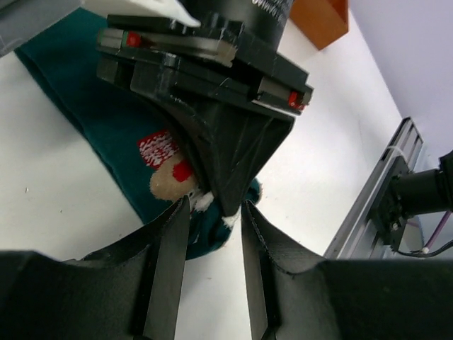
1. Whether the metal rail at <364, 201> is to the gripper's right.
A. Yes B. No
A
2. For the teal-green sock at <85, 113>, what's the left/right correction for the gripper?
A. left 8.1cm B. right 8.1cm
A
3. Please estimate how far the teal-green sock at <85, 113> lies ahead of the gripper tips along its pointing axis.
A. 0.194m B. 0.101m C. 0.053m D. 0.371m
C
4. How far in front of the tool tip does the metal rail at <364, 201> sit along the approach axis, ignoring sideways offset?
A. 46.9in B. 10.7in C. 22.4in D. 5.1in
D
